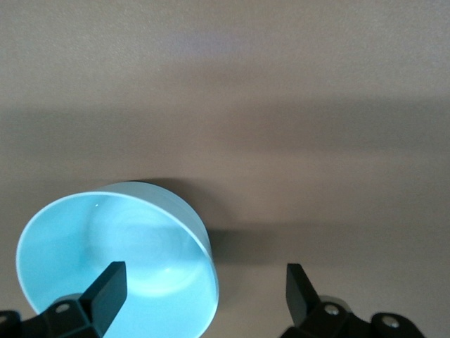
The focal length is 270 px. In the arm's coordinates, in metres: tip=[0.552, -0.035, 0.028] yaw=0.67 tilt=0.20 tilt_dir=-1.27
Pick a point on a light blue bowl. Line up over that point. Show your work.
Light blue bowl: pixel (136, 223)
Where the gripper would land: (214, 240)
Gap right in the image ≈ -0.055 m
Gap up in the image ≈ 0.013 m
Image right, in the arm's axes = (cos(yaw), sin(yaw)) = (cos(0.67), sin(0.67)) = (0.784, 0.621)
Image up, in the arm's axes = (-sin(yaw), cos(yaw)) = (-0.621, 0.784)
Move = gap right × image right + gap up × image up = -0.055 × (0.784, 0.621) + 0.013 × (-0.621, 0.784) = (-0.051, -0.024) m
New position = tip + move = (0.552, -0.035) + (-0.051, -0.024) = (0.501, -0.059) m
Distance to move = √((-0.051)² + (-0.024)²) = 0.056 m
Lined up before the move (within 0.02 m)? 0.056 ≥ 0.02, so no
